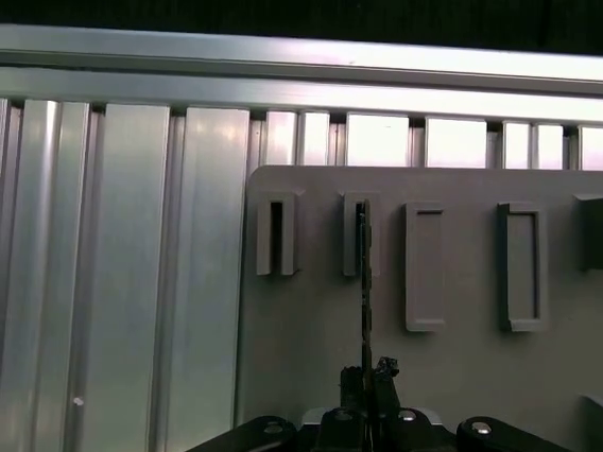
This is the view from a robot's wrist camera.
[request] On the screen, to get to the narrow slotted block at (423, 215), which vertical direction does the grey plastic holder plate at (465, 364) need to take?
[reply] Up
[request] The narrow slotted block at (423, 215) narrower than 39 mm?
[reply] Yes
